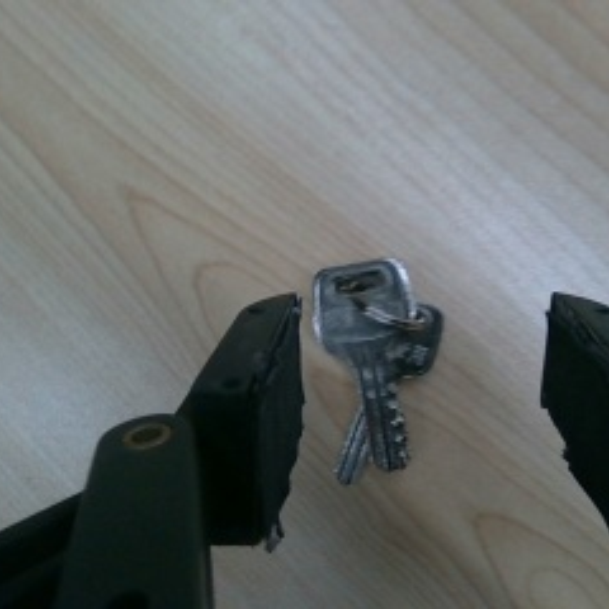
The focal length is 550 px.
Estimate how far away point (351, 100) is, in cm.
15.2
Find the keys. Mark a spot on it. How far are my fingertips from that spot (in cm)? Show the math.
Where the fingertips would meet: pixel (420, 346), depth ≈ 11.2 cm
Keys: pixel (374, 369), depth ≈ 13.8 cm
Forward = object depth − fingertip depth = 13.8 − 11.2 = 2.6 cm
Right of the fingertips ≈ -0.9 cm
Down from the fingertips ≈ 0.8 cm
Total distance = √(forward² + right² + down²) = √(2.6² + (-0.9)² + 0.8²) = 2.9 cm
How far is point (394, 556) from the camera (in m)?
0.143
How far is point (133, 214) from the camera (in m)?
0.152
